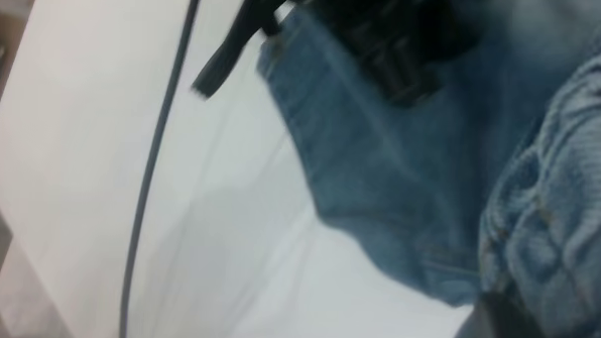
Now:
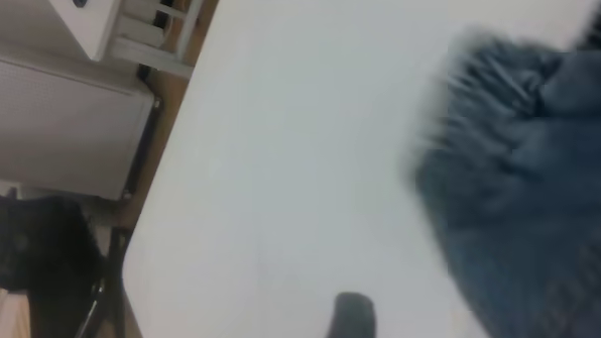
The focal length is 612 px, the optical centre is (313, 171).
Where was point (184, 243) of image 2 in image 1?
[42, 134]
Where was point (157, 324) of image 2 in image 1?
[22, 199]
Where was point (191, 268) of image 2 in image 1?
[49, 151]
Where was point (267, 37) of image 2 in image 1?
out of view
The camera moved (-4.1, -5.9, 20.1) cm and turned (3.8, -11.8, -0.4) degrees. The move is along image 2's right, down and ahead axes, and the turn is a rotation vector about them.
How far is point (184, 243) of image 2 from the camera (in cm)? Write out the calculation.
In image 1: (42, 134)
Lens distortion: small
Corrected for the turn = (42, 134) rotated by (-3.8, 11.8, 0.4) degrees = (182, 175)
Shift in y = 175 - 243 = -68 px
Pixels from centre = 175 - 171 = 4 px
Depth = (focal length * move down - pixels from centre * move ahead) / shift = (612 * (-5.9) - 4 * 20.1) / (-68) = (-3610.8 - 80.4) / (-68) = -3691.2 / (-68) = 54.3 cm
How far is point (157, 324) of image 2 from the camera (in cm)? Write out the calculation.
In image 1: (22, 199)
Lens distortion: small
Corrected for the turn = (22, 199) rotated by (-3.8, 11.8, 0.4) degrees = (163, 235)
Shift in y = 235 - 324 = -89 px
Pixels from centre = 235 - 171 = 64 px
Depth = (focal length * move down - pixels from centre * move ahead) / shift = (612 * (-5.9) - 64 * 20.1) / (-89) = (-3610.8 - 1286.4) / (-89) = -4897.2 / (-89) = 55.0 cm
